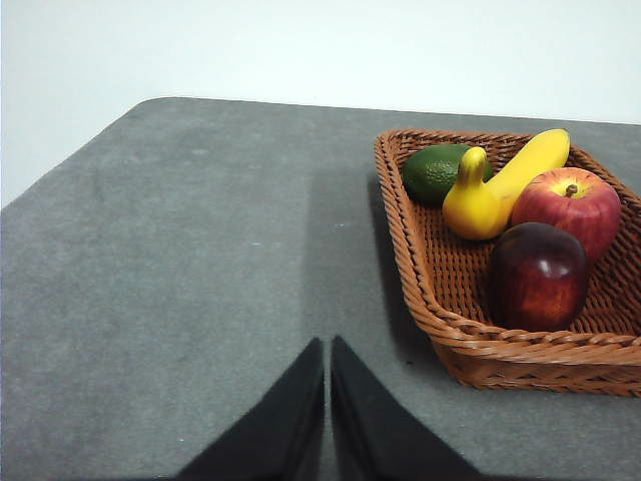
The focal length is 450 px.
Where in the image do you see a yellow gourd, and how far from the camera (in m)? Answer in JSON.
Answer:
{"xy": [475, 199], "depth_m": 0.329}

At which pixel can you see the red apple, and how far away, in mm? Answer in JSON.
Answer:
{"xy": [566, 206], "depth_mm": 308}

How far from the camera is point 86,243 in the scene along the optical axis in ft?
1.183

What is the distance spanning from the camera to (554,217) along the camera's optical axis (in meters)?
0.310

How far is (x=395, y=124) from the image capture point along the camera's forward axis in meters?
0.651

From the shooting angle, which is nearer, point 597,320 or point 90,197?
point 597,320

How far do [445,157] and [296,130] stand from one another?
0.858 feet

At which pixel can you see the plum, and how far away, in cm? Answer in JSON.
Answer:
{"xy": [536, 276], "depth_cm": 26.1}

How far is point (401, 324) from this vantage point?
302 millimetres

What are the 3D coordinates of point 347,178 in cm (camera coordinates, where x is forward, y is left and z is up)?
(48.9, -2.1, 6.7)

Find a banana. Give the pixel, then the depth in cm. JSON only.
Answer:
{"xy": [530, 159], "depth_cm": 38.7}

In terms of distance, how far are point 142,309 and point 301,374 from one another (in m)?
0.233

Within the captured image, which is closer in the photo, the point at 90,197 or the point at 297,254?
the point at 297,254

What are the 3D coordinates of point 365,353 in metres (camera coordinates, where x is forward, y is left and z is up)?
(0.279, -0.023, -0.069)

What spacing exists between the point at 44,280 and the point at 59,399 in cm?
11.3

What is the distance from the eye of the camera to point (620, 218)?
31.7 centimetres

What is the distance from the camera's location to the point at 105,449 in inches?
8.61

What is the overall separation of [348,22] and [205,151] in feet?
0.942

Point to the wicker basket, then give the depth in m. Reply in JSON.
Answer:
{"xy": [471, 350], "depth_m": 0.215}

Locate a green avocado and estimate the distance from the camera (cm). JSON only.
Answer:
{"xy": [437, 170], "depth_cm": 39.9}

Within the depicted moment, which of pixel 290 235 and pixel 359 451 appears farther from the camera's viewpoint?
pixel 290 235

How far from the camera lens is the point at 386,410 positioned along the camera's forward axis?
0.084 metres

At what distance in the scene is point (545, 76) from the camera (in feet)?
2.249
